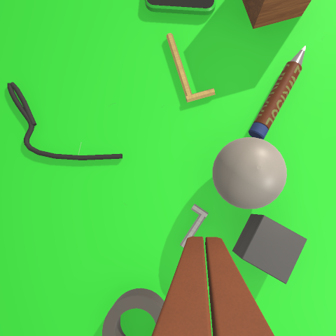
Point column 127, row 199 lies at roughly 23 cm from the camera.
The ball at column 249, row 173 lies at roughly 17 cm from the camera.
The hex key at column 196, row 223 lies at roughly 22 cm from the camera.
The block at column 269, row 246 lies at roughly 18 cm from the camera.
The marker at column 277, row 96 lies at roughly 22 cm from the camera.
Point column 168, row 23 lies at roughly 25 cm from the camera.
